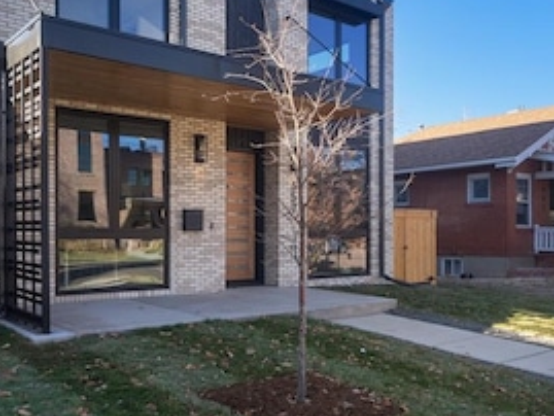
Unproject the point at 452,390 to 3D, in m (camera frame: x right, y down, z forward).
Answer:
(1.74, 1.81, 5.68)

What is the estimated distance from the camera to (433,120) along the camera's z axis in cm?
3122

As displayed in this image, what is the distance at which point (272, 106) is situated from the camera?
9.97m

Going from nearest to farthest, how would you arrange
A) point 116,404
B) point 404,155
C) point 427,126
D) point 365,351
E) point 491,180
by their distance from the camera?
1. point 116,404
2. point 365,351
3. point 491,180
4. point 404,155
5. point 427,126

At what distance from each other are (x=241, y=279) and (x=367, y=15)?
6.65 metres

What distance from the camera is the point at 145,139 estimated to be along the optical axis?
417 inches

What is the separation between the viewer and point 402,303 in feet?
35.4

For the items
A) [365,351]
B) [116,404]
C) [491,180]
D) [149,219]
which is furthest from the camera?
[491,180]

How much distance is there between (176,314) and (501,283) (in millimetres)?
10759

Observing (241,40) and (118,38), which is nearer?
(118,38)

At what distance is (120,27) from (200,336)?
5808 mm

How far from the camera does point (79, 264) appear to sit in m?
9.89

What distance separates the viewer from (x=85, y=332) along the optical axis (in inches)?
283

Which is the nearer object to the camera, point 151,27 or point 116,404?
point 116,404

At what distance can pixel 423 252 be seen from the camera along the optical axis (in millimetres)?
14934

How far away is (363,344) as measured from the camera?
7.30 meters

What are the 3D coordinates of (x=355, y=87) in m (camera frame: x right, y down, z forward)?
(1.41, -2.11, 10.59)

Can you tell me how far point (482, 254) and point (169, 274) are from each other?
41.0ft

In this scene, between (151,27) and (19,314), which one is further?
(151,27)

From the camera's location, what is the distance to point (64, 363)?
20.0 feet

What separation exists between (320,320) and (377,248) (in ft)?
17.9

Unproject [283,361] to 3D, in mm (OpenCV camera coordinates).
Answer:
(76, 1650, 6272)

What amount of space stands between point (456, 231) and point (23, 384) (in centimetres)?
1726
